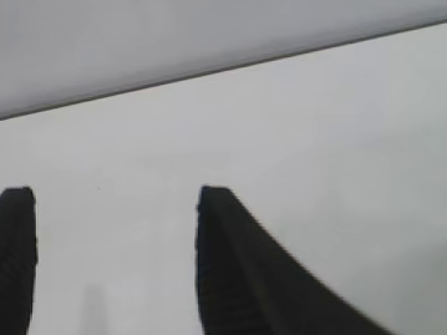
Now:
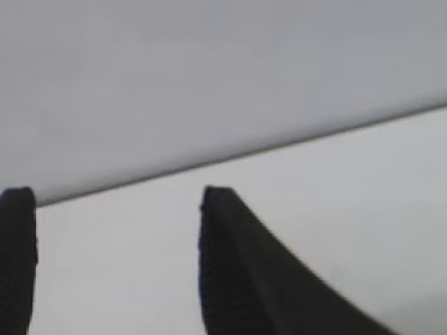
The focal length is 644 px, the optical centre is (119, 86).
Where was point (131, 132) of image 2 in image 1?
[135, 26]
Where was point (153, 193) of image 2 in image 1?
[160, 103]
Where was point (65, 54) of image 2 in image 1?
out of view
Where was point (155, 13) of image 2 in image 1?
out of view
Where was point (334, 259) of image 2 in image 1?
[380, 185]
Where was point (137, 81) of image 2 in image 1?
out of view
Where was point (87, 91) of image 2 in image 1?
out of view
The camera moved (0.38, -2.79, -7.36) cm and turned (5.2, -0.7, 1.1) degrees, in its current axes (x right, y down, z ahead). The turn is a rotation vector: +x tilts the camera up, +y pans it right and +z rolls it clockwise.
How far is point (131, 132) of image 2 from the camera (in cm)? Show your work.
Same point in image 1: (135, 26)
Lens distortion: small
Without the rotation = (135, 26) rotated by (-5.2, 0.7, -1.1) degrees = (142, 84)
Parallax in y = 84 - 132 = -48 px
Pixels from centre = 84 - 86 = -2 px
Depth = (focal length · move down - pixels from centre · move ahead) / parallax = (644 · (-2.79) - (-2) · (-7.36)) / (-48) = (-1796.76 - 14.72) / (-48) = -1811.48 / (-48) = 37.7 cm
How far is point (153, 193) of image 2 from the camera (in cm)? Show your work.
Same point in image 1: (160, 103)
Lens distortion: small
Without the rotation = (160, 103) rotated by (-5.2, 0.7, -1.1) degrees = (169, 161)
Parallax in y = 161 - 193 = -32 px
Pixels from centre = 161 - 86 = 75 px
Depth = (focal length · move down - pixels from centre · move ahead) / parallax = (644 · (-2.79) - 75 · (-7.36)) / (-32) = (-1796.76 - (-552)) / (-32) = -1244.76 / (-32) = 38.9 cm
